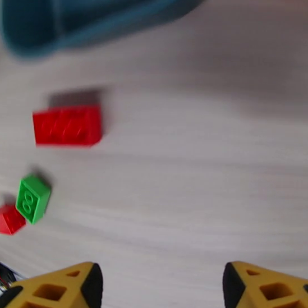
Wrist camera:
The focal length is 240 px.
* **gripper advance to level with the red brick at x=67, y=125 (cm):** 11.5
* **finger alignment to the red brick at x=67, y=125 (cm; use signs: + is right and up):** [-8.3, +2.5]
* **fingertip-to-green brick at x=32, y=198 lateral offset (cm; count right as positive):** -14.4
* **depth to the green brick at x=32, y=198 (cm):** 21.9
